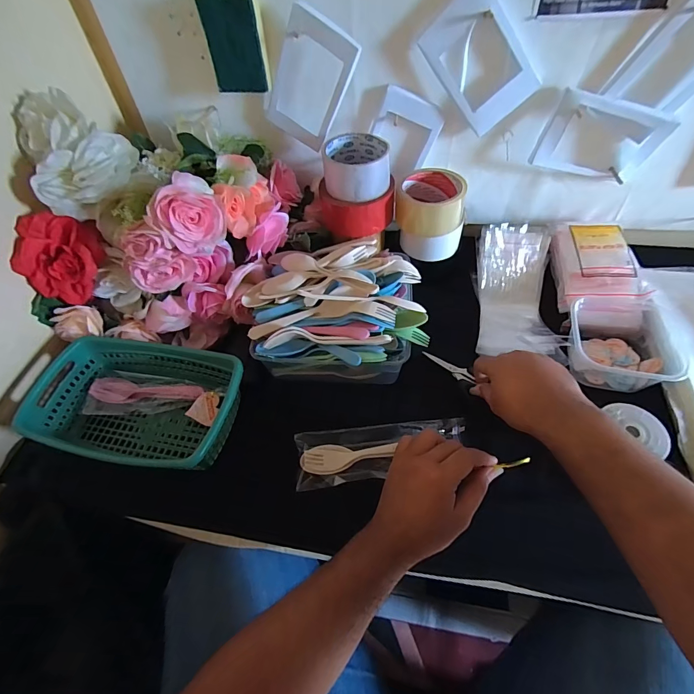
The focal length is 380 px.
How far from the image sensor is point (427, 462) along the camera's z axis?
36.5 cm

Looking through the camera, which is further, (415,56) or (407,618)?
(407,618)

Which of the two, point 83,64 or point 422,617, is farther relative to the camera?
point 422,617

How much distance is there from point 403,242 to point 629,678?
1.857 ft

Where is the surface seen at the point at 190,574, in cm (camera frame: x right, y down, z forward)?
(-18.8, 27.4, 45.0)

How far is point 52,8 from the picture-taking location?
0.493 m

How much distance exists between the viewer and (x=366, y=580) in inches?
13.02

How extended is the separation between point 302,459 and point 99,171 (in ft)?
1.324

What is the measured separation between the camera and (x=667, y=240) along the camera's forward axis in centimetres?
65.0

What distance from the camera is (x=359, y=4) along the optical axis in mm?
444

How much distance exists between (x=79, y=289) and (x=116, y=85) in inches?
13.58

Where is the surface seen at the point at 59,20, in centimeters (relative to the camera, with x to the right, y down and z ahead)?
(-38.2, -43.3, 50.4)

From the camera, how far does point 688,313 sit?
484 mm

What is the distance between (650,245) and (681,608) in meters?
0.630

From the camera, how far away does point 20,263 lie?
45.4 cm

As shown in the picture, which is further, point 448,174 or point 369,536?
point 448,174

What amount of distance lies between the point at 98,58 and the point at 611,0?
2.191ft

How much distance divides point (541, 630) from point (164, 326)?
0.609 meters

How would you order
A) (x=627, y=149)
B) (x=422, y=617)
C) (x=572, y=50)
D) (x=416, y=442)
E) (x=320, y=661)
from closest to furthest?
(x=320, y=661), (x=416, y=442), (x=572, y=50), (x=627, y=149), (x=422, y=617)

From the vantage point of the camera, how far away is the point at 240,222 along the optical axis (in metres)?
0.491

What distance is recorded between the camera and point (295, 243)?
569 mm

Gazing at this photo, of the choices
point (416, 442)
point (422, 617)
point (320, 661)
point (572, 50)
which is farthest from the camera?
point (422, 617)

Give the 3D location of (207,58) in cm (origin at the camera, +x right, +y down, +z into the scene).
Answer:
(-18.3, -37.7, 49.5)
